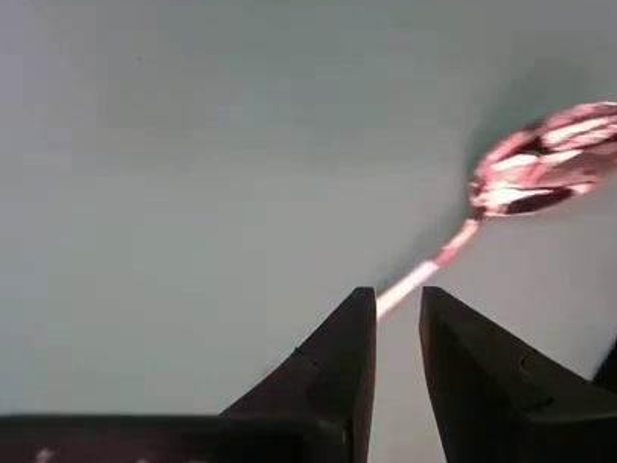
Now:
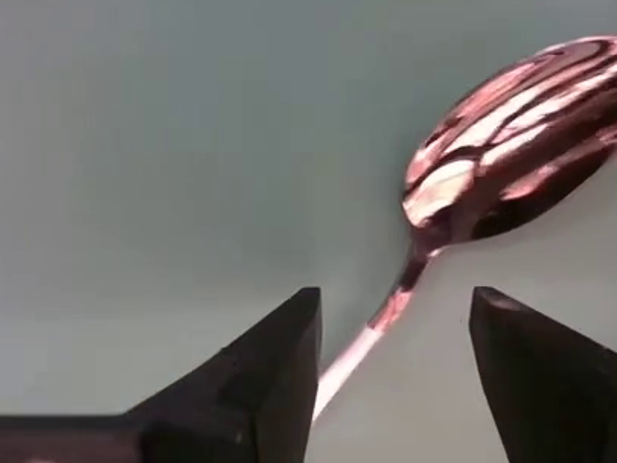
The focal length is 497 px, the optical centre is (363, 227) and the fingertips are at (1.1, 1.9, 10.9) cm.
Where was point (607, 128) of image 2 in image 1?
out of view
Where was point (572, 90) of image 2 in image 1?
[603, 129]
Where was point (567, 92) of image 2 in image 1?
[600, 130]
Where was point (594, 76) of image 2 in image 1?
[616, 125]
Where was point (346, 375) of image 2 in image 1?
[403, 289]
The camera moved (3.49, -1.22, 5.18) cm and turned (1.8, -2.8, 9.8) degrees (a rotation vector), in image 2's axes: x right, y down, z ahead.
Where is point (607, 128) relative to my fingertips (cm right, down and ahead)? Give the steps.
In image 1: out of view, so can't triangulate
Depth by eye ≈ 9.8 cm
Right of the camera = (x - centre x) * depth / focal length = (607 - 363) * 9.8 / 497 = 4.8 cm
Down from the camera = (y - centre y) * depth / focal length = (128 - 227) * 9.8 / 497 = -2.0 cm
From the fingertips = (right, down, depth) - fingertips = (4.8, -2.0, 9.8) - (1.1, 1.9, 10.9) = (3.7, -3.9, -1.1) cm
Between the fingers? no
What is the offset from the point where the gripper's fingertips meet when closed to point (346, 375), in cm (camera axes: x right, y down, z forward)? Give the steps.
In image 1: (403, 289)
Lens distortion: small
With the camera's turn undone = (403, 289) rotated by (-1.8, 2.8, -9.8) degrees = (439, 295)
Parallax in x = 439 - 346 = 93 px
Pixels from centre = 439 - 363 = 76 px
Depth = (focal length * move right - pixels from centre * move ahead) / parallax = (497 * 3.49 - 76 * 5.18) / 93 = (1734.53 - 393.68) / 93 = 1340.85 / 93 = 14.4 cm
Right of the camera = (x - centre x) * depth / focal length = (346 - 363) * 14.4 / 497 = -0.5 cm
Down from the camera = (y - centre y) * depth / focal length = (375 - 227) * 14.4 / 497 = 4.3 cm
From the fingertips = (right, down, depth) - fingertips = (-0.5, 4.3, 14.4) - (1.1, 1.9, 10.9) = (-1.6, 2.4, 3.5) cm
Between the fingers? no
